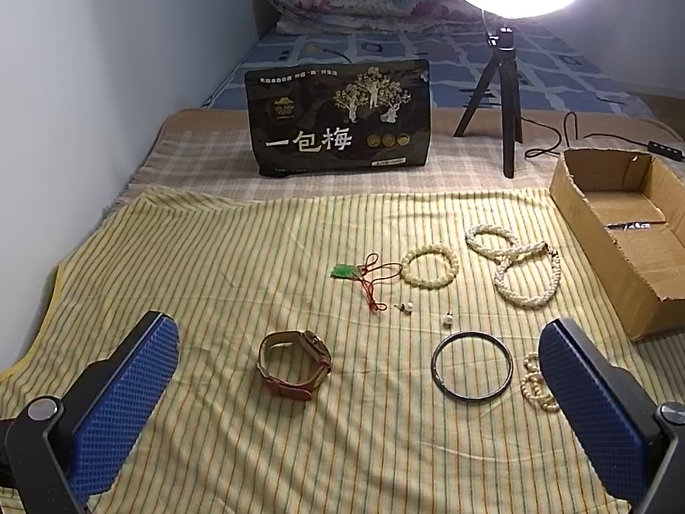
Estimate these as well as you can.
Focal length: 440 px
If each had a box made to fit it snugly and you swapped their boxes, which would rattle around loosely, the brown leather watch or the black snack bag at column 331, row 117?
the brown leather watch
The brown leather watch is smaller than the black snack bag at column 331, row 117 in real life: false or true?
true
